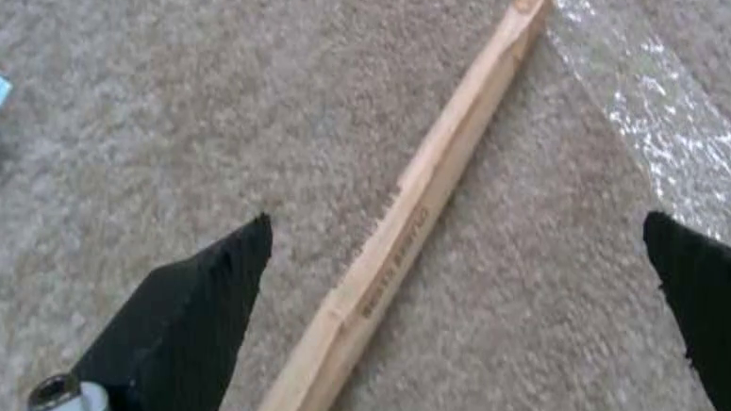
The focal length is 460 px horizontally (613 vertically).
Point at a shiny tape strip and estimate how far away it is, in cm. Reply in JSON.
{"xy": [710, 179], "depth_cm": 17.8}
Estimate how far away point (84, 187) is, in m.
0.177
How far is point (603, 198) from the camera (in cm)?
17.6
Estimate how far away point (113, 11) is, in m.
0.203
